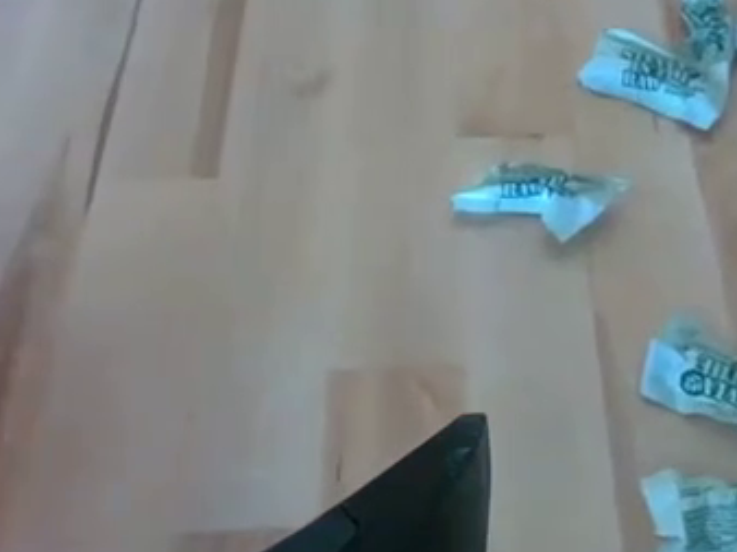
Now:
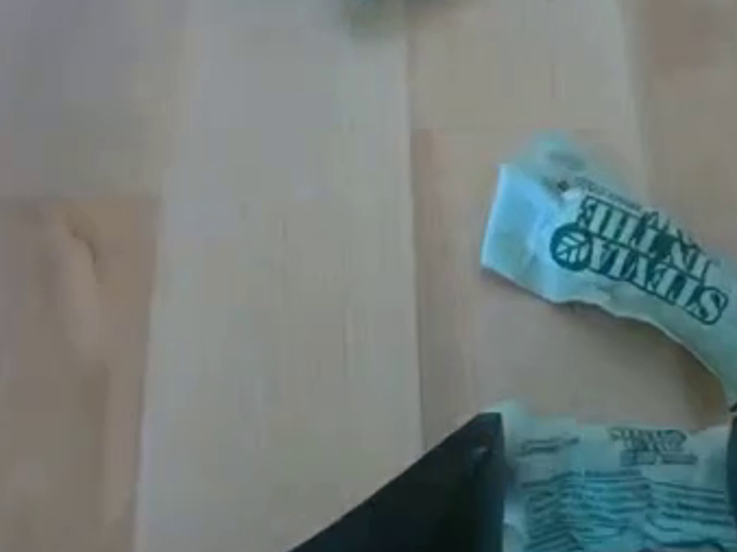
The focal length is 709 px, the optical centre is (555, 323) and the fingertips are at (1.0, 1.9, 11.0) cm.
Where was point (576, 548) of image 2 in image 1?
[713, 548]
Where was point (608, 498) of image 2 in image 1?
[729, 520]
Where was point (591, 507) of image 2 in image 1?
[721, 525]
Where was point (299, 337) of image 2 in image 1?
[544, 442]
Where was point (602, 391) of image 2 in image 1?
[714, 463]
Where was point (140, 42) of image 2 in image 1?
[441, 274]
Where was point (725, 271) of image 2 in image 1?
out of view
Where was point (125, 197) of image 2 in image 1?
[445, 363]
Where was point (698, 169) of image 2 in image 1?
out of view
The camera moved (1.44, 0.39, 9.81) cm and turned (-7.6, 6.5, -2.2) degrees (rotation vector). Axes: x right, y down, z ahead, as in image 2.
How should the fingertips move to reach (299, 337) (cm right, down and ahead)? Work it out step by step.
In image 1: (544, 442)
Lens distortion: small
Corrected for the turn = (544, 442) rotated by (7.6, -6.5, 2.2) degrees = (461, 345)
Shift in x = 461 - 299 = 162 px
Pixels from centre = 461 - 555 = -94 px
Depth = (focal length * move right - pixels from centre * move ahead) / shift = (709 * 1.44 - (-94) * 9.81) / 162 = (1020.96 - (-922.14)) / 162 = 1943.1 / 162 = 12.0 cm
Right of the camera = (x - centre x) * depth / focal length = (299 - 555) * 12.0 / 709 = -4.3 cm
Down from the camera = (y - centre y) * depth / focal length = (337 - 323) * 12.0 / 709 = 0.2 cm
Offset = (right, down, depth) - fingertips = (-4.3, 0.2, 12.0) - (1.0, 1.9, 11.0) = (-5.3, -1.7, 1.0) cm
If I closed now, would that point be between the fingertips? no
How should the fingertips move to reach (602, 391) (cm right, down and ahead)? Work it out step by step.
In image 1: (714, 463)
Lens distortion: small, but there's too little parallax to triangulate reliably
Depth: about 12.3 cm
Right of the camera = (x - centre x) * depth / focal length = (602 - 555) * 12.3 / 709 = 0.8 cm
Down from the camera = (y - centre y) * depth / focal length = (391 - 323) * 12.3 / 709 = 1.2 cm
Offset = (right, down, depth) - fingertips = (0.8, 1.2, 12.3) - (1.0, 1.9, 11.0) = (-0.2, -0.7, 1.3) cm
If I closed now, would that point be between the fingertips? no
